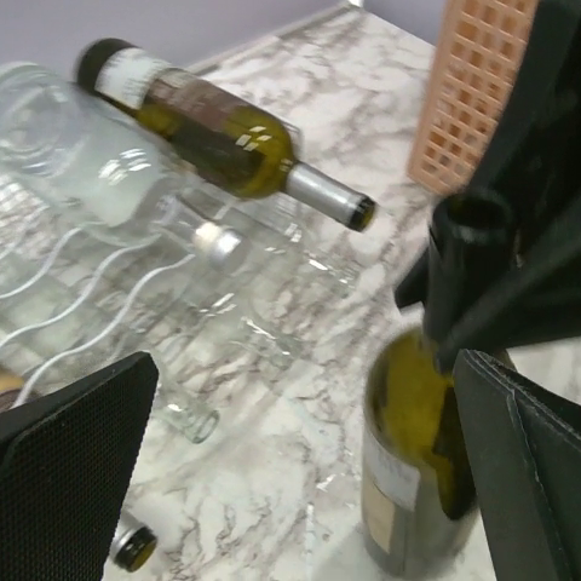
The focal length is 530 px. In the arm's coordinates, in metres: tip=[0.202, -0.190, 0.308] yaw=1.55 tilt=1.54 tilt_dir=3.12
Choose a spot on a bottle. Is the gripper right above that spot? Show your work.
Bottle: at (226, 136)
Where the gripper would land: (291, 572)
Gap right in the image ≈ -0.062 m
Gap up in the image ≈ 0.272 m
Image right, in the arm's axes = (cos(yaw), sin(yaw)) = (cos(1.55), sin(1.55)) = (0.021, 1.000)
Image up, in the arm's axes = (-sin(yaw), cos(yaw)) = (-1.000, 0.021)
Move = gap right × image right + gap up × image up = -0.062 × (0.021, 1.000) + 0.272 × (-1.000, 0.021) = (-0.273, -0.056) m
Goal = tip + move = (0.202, -0.190) + (-0.273, -0.056) = (-0.071, -0.246) m
Distance to move = √((-0.273)² + (-0.056)²) = 0.279 m
Lined up (within 0.02 m)? 0.279 ≥ 0.02, so no
